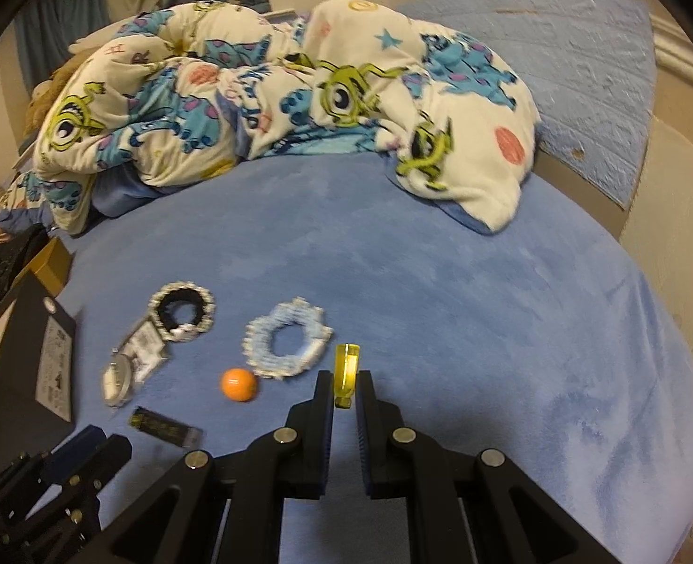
Which has the lower depth value, the ball seen at <239, 384> or the surface at <127, 325>?
the ball seen at <239, 384>
Which has the lower depth value, the surface at <399, 386> or the surface at <249, 309>?
the surface at <399, 386>
Which has the lower depth value, the surface at <549, 264> or the surface at <109, 269>?
the surface at <549, 264>
